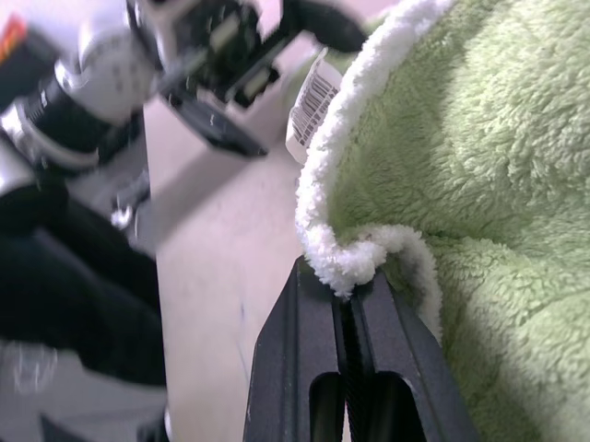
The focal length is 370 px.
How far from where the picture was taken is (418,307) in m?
0.08

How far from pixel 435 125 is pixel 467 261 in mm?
31

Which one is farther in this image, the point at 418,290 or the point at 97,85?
the point at 97,85

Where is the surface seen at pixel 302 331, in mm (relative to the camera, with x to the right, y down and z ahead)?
(2, 19, 64)

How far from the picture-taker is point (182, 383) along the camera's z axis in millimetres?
214

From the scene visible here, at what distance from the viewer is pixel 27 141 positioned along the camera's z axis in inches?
10.46

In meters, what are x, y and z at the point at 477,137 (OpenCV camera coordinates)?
(0.040, -0.018, 0.076)

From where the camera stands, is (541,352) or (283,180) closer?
(541,352)

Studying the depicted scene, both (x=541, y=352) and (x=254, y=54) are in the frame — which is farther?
(x=254, y=54)

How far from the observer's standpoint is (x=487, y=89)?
0.07 metres

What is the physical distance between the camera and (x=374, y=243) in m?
0.07

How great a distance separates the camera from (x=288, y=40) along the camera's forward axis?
21.8cm

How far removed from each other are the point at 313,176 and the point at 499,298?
0.05 metres

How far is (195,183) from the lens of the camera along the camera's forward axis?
306 millimetres

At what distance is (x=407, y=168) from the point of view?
0.276ft

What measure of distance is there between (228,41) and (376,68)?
0.15m
